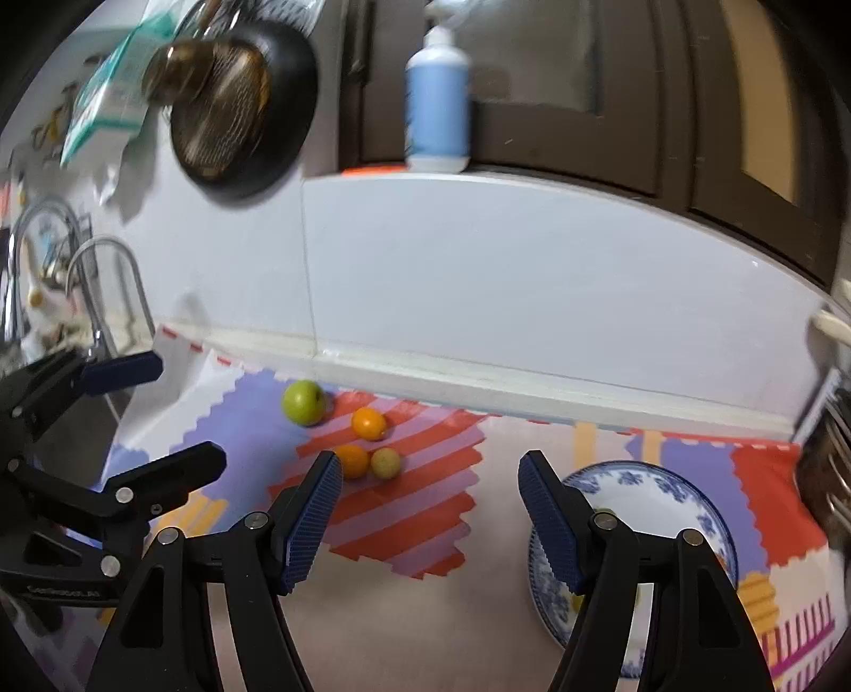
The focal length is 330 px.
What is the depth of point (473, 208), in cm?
25.7
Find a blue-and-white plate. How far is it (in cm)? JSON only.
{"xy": [651, 498], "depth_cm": 24.2}
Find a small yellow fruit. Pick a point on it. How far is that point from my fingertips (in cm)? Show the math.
Where the fingertips would meet: pixel (432, 456), depth: about 12.9 cm
Small yellow fruit: pixel (352, 457), depth: about 26.8 cm
Ahead = object depth - fingertip depth = 26.8 - 12.9 = 13.9 cm
Right of the fingertips: about -6.7 cm
Down from the fingertips: about 4.2 cm
Straight-line distance = sqrt(ahead^2 + right^2 + down^2) = sqrt(13.9^2 + (-6.7)^2 + 4.2^2) = 16.0 cm
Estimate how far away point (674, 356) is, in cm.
27.4
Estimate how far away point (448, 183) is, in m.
0.250
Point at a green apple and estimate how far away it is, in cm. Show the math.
Location: (302, 402)
Opposite edges: (303, 380), (303, 426)
Size in the image = 426 - 380 = 46 px
Real size: about 4.7 cm
Depth = focal length * real size / size in the image = 330 * 4.7 / 46 = 33.7 cm
